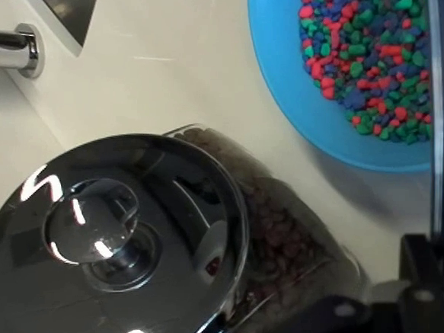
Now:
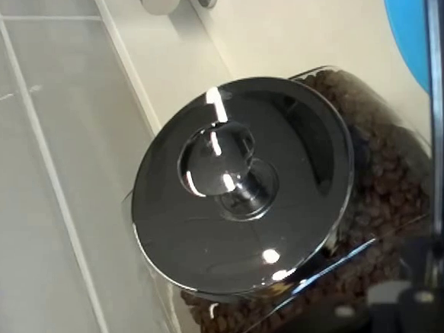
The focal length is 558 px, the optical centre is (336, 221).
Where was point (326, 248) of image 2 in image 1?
[224, 311]
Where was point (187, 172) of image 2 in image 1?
[50, 239]
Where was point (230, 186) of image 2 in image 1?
[105, 252]
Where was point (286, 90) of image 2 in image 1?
[164, 145]
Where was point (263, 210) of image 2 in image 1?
[146, 277]
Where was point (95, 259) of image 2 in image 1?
out of view
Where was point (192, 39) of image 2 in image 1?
[12, 112]
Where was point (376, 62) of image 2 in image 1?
[237, 124]
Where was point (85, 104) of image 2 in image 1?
out of view
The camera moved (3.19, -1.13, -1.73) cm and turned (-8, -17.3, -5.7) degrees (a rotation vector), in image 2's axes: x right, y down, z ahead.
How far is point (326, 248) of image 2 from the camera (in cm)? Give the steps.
In image 1: (224, 311)
Lens distortion: small
Corrected for the turn = (224, 311) rotated by (8, 17.3, 5.7) degrees = (390, 228)
Disparity in x = 390 - 326 = 64 px
Pixels from centre = 390 - 336 = 54 px
Depth = (focal length · move right - pixels from centre · move ahead) / disparity = (558 · 3.19 - 54 · (-1.73)) / 64 = (1780.02 - (-93.42)) / 64 = 1873.44 / 64 = 29.3 cm
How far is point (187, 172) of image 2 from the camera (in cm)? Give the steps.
In image 1: (50, 239)
Lens distortion: small
Corrected for the turn = (50, 239) rotated by (8, 17.3, 5.7) degrees = (241, 144)
Disparity in x = 241 - 187 = 54 px
Pixels from centre = 241 - 336 = -95 px
Depth = (focal length · move right - pixels from centre · move ahead) / disparity = (558 · 3.19 - (-95) · (-1.73)) / 54 = (1780.02 - 164.35) / 54 = 1615.67 / 54 = 29.9 cm
